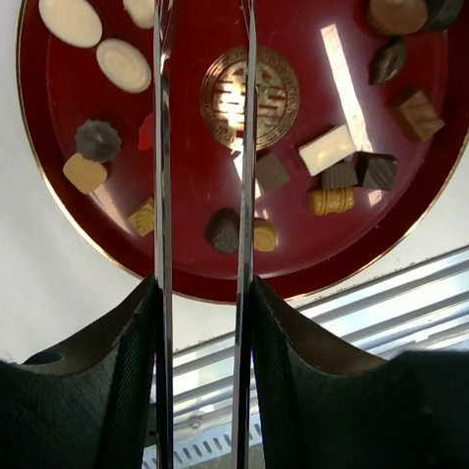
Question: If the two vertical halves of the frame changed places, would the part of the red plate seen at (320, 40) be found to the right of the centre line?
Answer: no

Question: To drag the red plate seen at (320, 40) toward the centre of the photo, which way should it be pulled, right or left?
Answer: left

